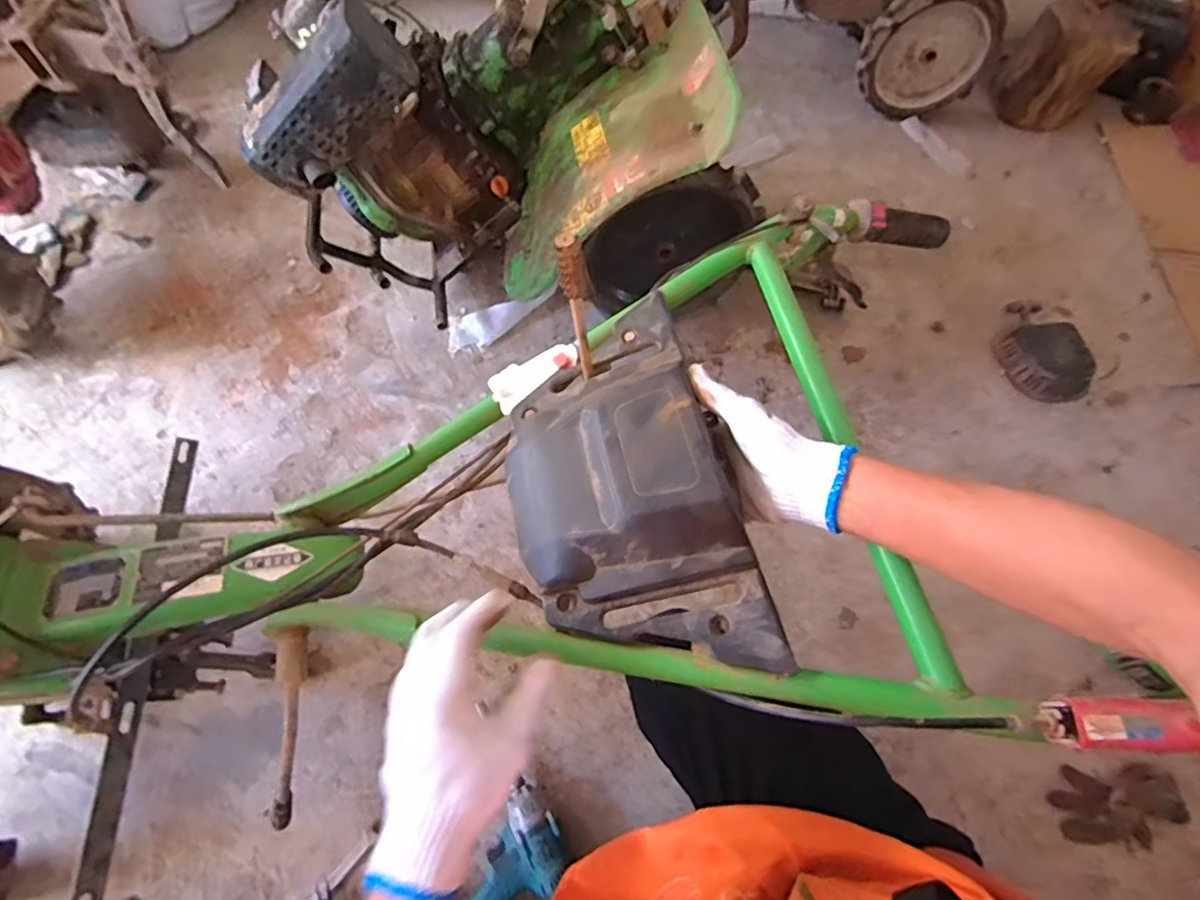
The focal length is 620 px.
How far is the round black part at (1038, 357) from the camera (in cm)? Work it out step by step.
Endpoints: (996, 360), (1095, 360)
Actual span ≈ 18.8 cm
Apparent span = 1095 - 996 = 99 px
Depth = focal length · actual span / apparent span = 620 · 18.8 / 99 = 117.7 cm
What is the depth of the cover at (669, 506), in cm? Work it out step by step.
Endpoints: (652, 292), (794, 672)
Actual span ≈ 35.0 cm
Apparent span = √((794 - 652)² + (672 - 292)²) = 406 px
Depth = focal length · actual span / apparent span = 620 · 35.0 / 406 = 53.4 cm
